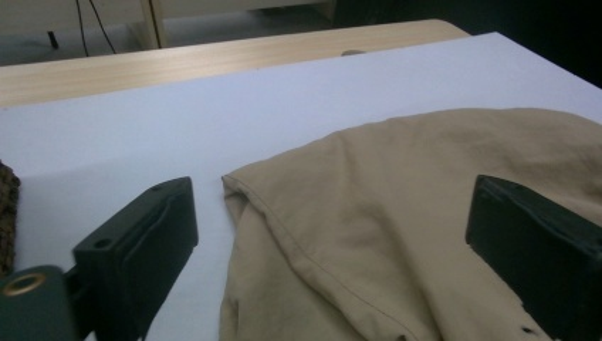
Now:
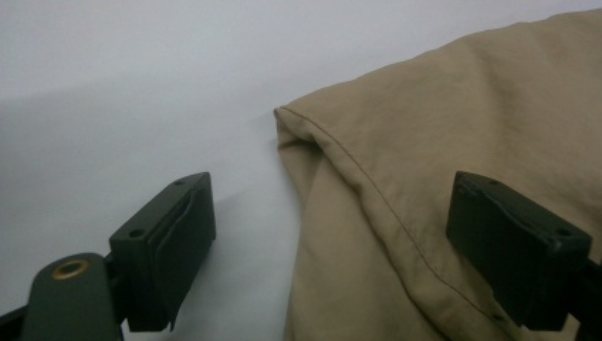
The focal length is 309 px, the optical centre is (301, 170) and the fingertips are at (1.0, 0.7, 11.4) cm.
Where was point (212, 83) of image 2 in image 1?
[182, 160]
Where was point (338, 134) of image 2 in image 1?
[253, 187]
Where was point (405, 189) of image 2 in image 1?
[299, 222]
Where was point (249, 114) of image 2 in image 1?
[205, 179]
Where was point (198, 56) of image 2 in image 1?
[173, 143]
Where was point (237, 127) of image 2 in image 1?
[198, 187]
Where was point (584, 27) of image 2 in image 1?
[403, 127]
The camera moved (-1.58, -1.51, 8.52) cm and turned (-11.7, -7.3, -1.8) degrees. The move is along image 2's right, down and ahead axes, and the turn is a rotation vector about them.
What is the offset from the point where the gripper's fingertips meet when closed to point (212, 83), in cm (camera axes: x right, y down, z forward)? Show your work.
Match in image 1: (182, 160)
Lens distortion: small
Corrected for the turn = (182, 160) rotated by (11.7, 7.3, 1.8) degrees = (224, 94)
Disparity in x = 224 − 212 = 12 px
Pixels from centre = 224 − 301 = -77 px
Depth = (focal length × move right − pixels from centre × move ahead) / disparity = (309 × (-1.58) − (-77) × 8.52) / 12 = (-488.22 − (-656.04)) / 12 = 167.82 / 12 = 14.0 cm
Right of the camera = (x − centre x) × depth / focal length = (212 − 301) × 14.0 / 309 = -4.0 cm
Down from the camera = (y − centre y) × depth / focal length = (83 − 170) × 14.0 / 309 = -3.9 cm
From the fingertips = (right, down, depth) − fingertips = (-4.0, -3.9, 14.0) − (1.0, 0.7, 11.4) = (-5.0, -4.6, 2.6) cm
Between the fingers? no
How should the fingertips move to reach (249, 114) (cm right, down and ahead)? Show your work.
Match in image 1: (205, 179)
Lens distortion: small
Corrected for the turn = (205, 179) rotated by (11.7, 7.3, 1.8) degrees = (246, 114)
Disparity in x = 246 − 249 = -3 px, too small to triangulate
Depth ≈ 12.8 cm
Right of the camera = (x − centre x) × depth / focal length = (249 − 301) × 12.8 / 309 = -2.2 cm
Down from the camera = (y − centre y) × depth / focal length = (114 − 170) × 12.8 / 309 = -2.3 cm
From the fingertips = (right, down, depth) − fingertips = (-2.2, -2.3, 12.8) − (1.0, 0.7, 11.4) = (-3.2, -3.0, 1.4) cm
Between the fingers? no
